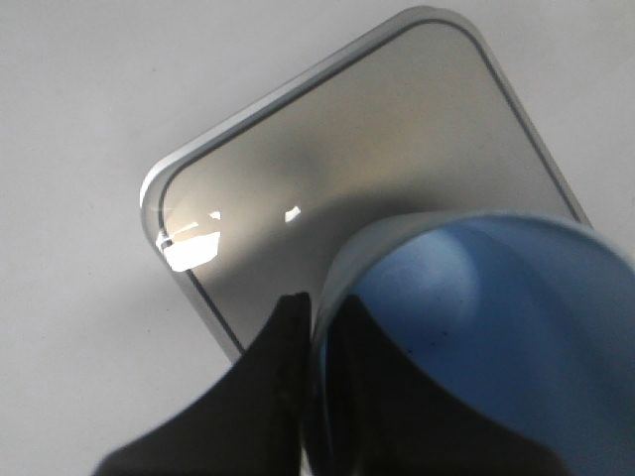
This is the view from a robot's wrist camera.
Along the viewing direction, how far away is the surface at x=426, y=324? approx. 18.9 cm
I need to know which of the surface at x=520, y=361 and the surface at x=176, y=62 is farther from the camera. the surface at x=176, y=62
Is the surface at x=216, y=89 nearer the camera than the surface at x=272, y=298, or is it the reverse? the surface at x=272, y=298
Quick one: depth of the surface at x=17, y=107? approx. 19.8 cm
Quick one: depth of the surface at x=259, y=427? approx. 6.4 cm
Not the pixel distance, the real one: how far is the surface at x=216, y=89 from the surface at x=176, y=62? approx. 2.0 cm
Find the distance between the surface at x=520, y=361 and the surface at x=426, y=324. approx. 3.7 cm
Roughly how far is the surface at x=272, y=298 from the surface at x=17, y=107 in the actual scene? approx. 13.0 cm
